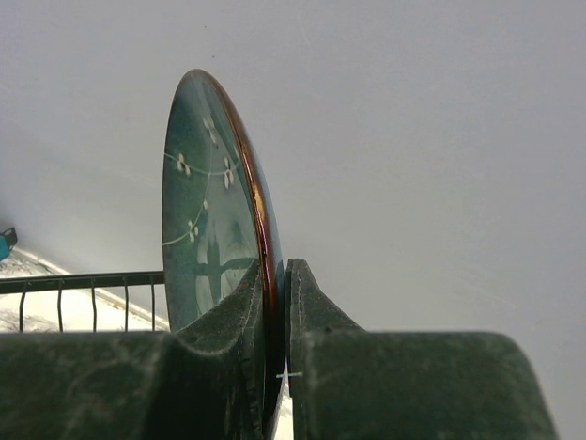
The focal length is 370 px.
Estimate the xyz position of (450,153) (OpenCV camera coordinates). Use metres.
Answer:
(0.126, -0.053, 0.291)

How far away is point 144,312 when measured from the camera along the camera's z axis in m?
0.56

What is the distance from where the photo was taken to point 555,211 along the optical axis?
28.7cm

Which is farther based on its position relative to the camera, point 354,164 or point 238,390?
point 354,164

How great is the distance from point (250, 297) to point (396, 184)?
0.807 ft

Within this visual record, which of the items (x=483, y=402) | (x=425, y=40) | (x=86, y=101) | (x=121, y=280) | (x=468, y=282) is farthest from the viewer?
(x=86, y=101)

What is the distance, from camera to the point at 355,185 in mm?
334

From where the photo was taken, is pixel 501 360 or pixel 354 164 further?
pixel 354 164

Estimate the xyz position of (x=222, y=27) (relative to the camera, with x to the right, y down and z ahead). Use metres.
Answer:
(-0.058, -0.157, 0.299)

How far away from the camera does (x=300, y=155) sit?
336mm

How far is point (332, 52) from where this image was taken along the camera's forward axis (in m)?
0.28

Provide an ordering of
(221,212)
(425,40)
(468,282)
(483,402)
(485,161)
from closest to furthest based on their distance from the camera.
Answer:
(483,402), (221,212), (425,40), (485,161), (468,282)

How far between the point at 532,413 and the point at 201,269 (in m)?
0.22

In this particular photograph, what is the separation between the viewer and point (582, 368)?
1.192 ft

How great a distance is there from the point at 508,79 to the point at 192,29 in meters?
0.25

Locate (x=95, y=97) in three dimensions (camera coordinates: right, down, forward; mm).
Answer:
(-201, -125, 375)

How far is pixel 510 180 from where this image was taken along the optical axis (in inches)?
11.27

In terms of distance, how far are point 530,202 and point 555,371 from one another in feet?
0.70

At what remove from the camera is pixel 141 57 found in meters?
0.33

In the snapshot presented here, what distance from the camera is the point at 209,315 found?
90 mm

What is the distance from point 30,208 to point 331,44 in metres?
0.48

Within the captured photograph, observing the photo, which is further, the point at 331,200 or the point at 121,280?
the point at 331,200

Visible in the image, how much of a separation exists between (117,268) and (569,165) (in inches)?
21.45
